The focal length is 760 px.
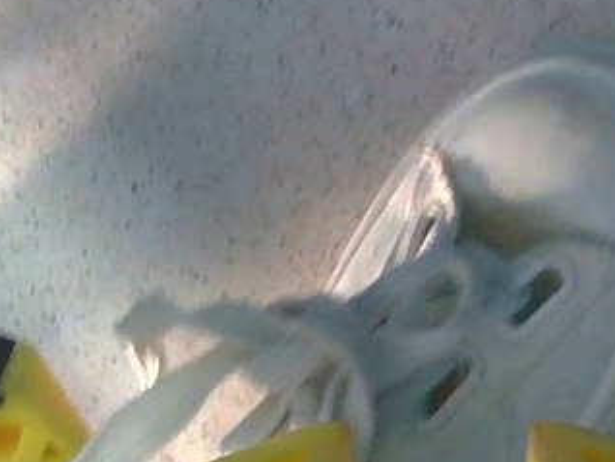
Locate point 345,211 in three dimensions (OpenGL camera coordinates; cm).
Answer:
(1.4, 0.7, -28.2)

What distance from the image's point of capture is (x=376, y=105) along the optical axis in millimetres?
279

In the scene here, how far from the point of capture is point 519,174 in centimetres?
18.9

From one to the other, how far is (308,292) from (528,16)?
0.419 ft

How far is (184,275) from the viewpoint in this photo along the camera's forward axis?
326 mm

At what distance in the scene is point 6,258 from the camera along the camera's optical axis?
1.310ft

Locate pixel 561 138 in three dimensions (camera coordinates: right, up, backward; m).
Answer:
(0.063, 0.023, -0.182)

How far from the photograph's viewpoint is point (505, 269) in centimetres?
18.4

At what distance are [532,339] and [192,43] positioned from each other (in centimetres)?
22.1

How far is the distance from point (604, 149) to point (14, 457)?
0.17 m

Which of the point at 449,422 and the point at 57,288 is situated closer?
the point at 449,422

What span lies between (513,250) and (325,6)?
0.495ft

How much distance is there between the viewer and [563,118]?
0.18m

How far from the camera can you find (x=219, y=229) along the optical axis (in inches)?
12.53

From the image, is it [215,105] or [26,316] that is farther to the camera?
[26,316]

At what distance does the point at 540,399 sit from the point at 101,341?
22.4cm

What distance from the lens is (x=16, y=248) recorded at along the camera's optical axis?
39.5 cm

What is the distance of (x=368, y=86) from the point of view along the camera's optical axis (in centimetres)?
28.2

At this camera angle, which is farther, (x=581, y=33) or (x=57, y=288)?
(x=57, y=288)

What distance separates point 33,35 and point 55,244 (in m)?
0.11

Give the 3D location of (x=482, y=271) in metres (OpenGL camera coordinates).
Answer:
(0.045, -0.010, -0.190)

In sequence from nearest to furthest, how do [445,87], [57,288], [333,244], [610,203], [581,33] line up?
1. [610,203]
2. [581,33]
3. [445,87]
4. [333,244]
5. [57,288]

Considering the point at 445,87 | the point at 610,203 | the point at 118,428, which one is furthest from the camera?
the point at 445,87
